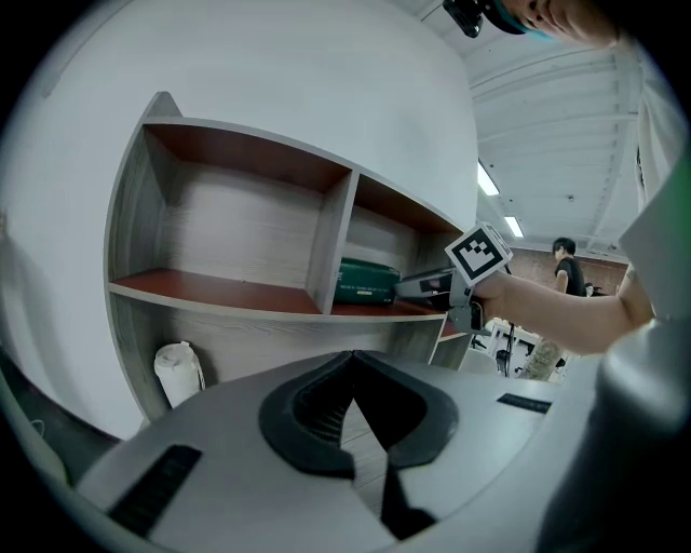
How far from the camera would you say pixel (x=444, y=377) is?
Roughly 6.5 centimetres
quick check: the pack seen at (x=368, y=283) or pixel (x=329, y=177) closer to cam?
Pixel (x=329, y=177)
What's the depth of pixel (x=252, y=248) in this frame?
Roughly 27.5 centimetres
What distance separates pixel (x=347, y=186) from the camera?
Roughly 21.1 centimetres
